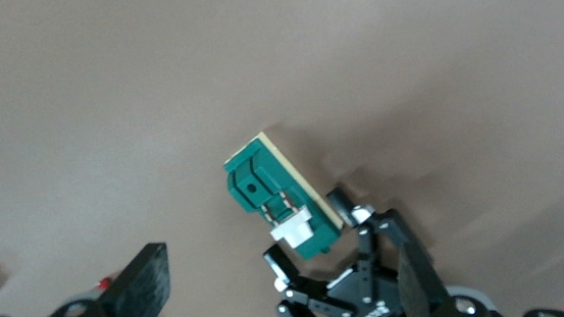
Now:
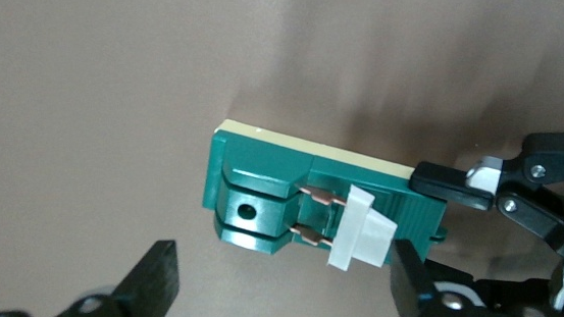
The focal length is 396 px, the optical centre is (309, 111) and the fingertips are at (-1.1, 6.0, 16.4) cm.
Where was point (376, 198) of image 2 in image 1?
[312, 217]
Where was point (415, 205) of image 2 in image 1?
[325, 231]
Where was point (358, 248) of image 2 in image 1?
[288, 234]
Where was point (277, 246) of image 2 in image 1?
[252, 211]
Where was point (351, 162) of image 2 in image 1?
[309, 194]
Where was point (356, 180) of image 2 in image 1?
[307, 204]
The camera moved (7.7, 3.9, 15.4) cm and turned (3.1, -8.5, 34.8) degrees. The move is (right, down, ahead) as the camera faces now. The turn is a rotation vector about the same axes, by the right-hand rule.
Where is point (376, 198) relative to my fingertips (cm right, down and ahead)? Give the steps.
Match in image 1: (312, 217)
Lens distortion: small
With the camera's turn undone = (312, 217) rotated by (-3.1, 8.5, -34.8) degrees = (437, 202)
Shift in x = 437 - 376 = 61 px
Pixels from centre = 437 - 309 = 128 px
Depth = (focal length · move right - pixels from centre · move ahead) / shift = (396 · 7.7 - 128 · 15.4) / 61 = (3049.2 - 1971.2) / 61 = 1078 / 61 = 17.7 cm
Right of the camera = (x - centre x) · depth / focal length = (376 - 309) · 17.7 / 396 = 3.0 cm
Down from the camera = (y - centre y) · depth / focal length = (198 - 111) · 17.7 / 396 = 3.9 cm
Offset = (right, down, depth) - fingertips = (3.0, 3.9, 17.7) - (-1.1, 6.0, 16.4) = (4.1, -2.1, 1.3) cm
Is that point where the fingertips would close? no
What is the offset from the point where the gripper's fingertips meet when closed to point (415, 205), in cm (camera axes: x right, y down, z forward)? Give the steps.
Match in image 1: (325, 231)
Lens distortion: small
With the camera's turn undone = (325, 231) rotated by (-3.1, 8.5, -34.8) degrees = (458, 207)
Shift in x = 458 - 415 = 43 px
Pixels from centre = 458 - 309 = 149 px
Depth = (focal length · move right - pixels from centre · move ahead) / shift = (396 · 7.7 - 149 · 15.4) / 43 = (3049.2 - 2294.6) / 43 = 754.6 / 43 = 17.5 cm
Right of the camera = (x - centre x) · depth / focal length = (415 - 309) · 17.5 / 396 = 4.7 cm
Down from the camera = (y - centre y) · depth / focal length = (205 - 111) · 17.5 / 396 = 4.2 cm
Offset = (right, down, depth) - fingertips = (4.7, 4.2, 17.5) - (-1.1, 6.0, 16.4) = (5.8, -1.8, 1.1) cm
Is that point where the fingertips would close? no
